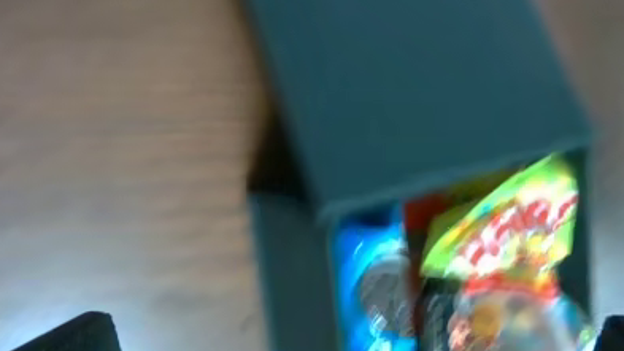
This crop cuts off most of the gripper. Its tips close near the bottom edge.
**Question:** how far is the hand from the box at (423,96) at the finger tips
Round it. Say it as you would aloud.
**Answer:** seven inches

